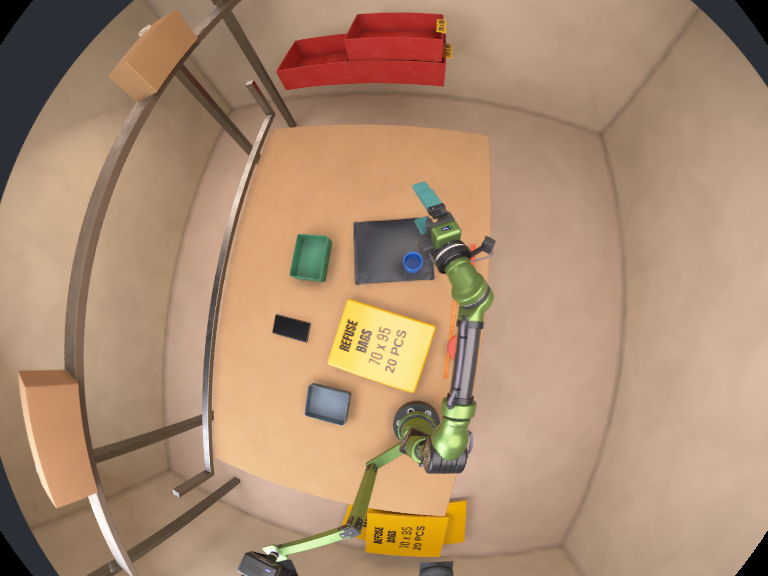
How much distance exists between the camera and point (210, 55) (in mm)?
1402

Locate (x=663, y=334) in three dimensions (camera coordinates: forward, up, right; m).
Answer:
(1.074, -0.297, 1.784)

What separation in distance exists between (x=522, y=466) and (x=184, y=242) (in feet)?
10.726

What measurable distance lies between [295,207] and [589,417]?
2.329m

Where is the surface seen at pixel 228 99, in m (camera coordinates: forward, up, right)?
(2.023, 1.937, -1.598)

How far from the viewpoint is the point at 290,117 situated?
1.889 meters

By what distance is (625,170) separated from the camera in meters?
1.477

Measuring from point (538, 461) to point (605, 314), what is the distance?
1.176 meters

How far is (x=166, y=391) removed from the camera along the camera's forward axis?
1.805 metres

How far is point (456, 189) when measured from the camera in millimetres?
1045

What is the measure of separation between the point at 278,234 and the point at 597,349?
2.154m

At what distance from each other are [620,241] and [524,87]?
1468mm

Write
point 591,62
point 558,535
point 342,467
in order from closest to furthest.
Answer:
point 342,467, point 591,62, point 558,535

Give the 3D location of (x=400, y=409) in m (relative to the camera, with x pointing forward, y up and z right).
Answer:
(0.906, -0.431, 0.059)

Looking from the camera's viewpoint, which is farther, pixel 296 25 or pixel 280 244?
pixel 296 25

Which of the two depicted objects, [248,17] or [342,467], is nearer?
[342,467]

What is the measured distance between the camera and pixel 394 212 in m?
1.055

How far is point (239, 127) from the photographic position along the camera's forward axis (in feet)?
6.937

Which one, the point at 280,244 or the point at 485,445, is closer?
the point at 280,244

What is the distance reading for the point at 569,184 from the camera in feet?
5.643

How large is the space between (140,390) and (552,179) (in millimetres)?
3762

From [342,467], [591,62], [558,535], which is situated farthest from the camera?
[558,535]

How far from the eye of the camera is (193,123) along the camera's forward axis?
173.7 cm
